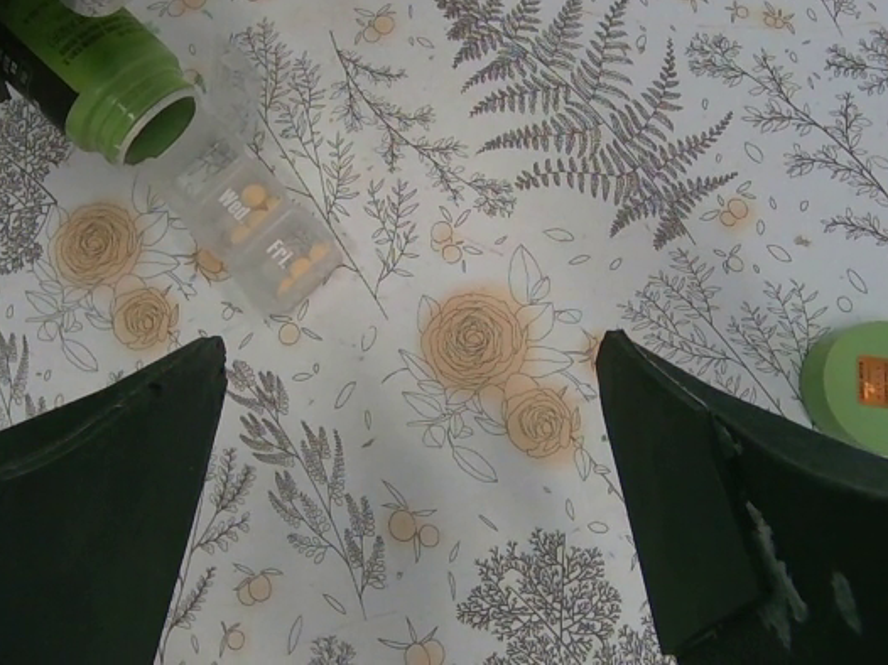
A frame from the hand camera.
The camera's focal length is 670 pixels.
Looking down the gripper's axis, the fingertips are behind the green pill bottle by 0.109 m.
